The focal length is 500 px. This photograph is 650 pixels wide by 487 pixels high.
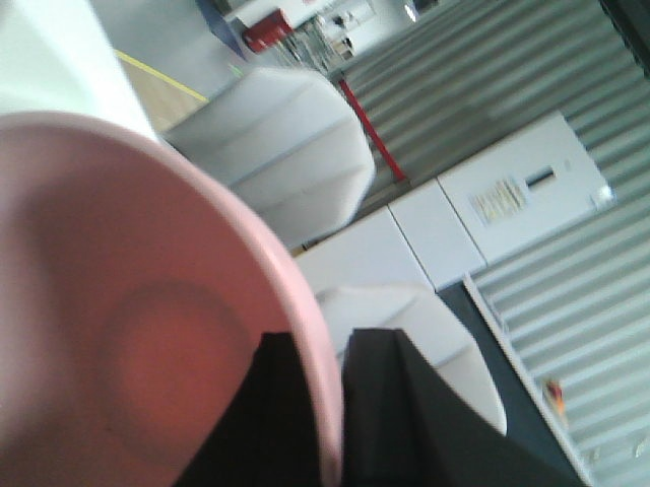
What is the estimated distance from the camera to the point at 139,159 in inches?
4.73

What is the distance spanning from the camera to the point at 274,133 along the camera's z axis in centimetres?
140.9

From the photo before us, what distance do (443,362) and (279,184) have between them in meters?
0.69

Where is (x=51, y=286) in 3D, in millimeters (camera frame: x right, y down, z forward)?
(-80, 16, 149)

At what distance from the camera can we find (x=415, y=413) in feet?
0.27

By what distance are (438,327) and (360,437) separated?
96.9cm

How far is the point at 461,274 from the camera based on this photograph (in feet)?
9.30

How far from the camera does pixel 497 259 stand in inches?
110.05

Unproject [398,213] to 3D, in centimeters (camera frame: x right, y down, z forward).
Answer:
(45.3, -10.8, 296.5)

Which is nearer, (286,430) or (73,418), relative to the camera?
(286,430)

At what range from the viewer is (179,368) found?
15.2 centimetres

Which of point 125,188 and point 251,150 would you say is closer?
point 125,188

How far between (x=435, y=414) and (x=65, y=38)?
0.52 metres

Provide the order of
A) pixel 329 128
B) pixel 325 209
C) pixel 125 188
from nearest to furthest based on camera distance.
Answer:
pixel 125 188 < pixel 325 209 < pixel 329 128

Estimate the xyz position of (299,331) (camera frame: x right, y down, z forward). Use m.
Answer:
(-0.004, 0.017, 0.087)

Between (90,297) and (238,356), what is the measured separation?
0.162ft

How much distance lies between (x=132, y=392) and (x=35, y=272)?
4.6 centimetres

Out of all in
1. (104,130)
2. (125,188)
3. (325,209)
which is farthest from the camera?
(325,209)

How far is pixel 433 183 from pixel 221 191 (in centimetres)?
290.1

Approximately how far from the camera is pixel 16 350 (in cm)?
14.5

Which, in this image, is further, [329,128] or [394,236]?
[394,236]

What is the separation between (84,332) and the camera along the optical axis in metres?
0.15

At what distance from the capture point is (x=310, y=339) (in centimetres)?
8.7
